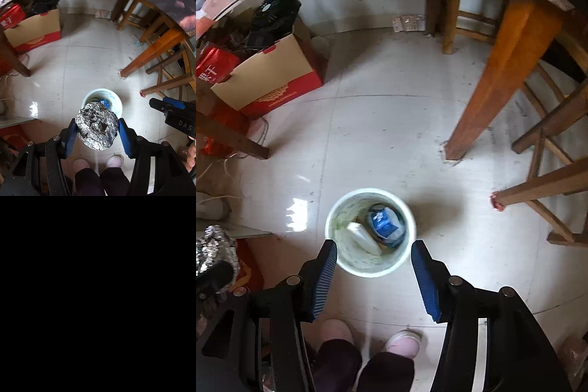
Q1. what is distance of the white scrap at 364,238 to the camera
[m] No need to be exact.
A1. 0.42

Q2. I'd like the distance from the camera to the red-and-tan cardboard box at 272,81. [m] No need to be exact.
A2. 0.46

Q3. What distance is pixel 523,256 from the camera at, in m? No need to be exact.
A3. 0.49

Q4. Work out how far pixel 401,140 is from the camera's viewpoint. [m] No need to be exact.
A4. 0.56

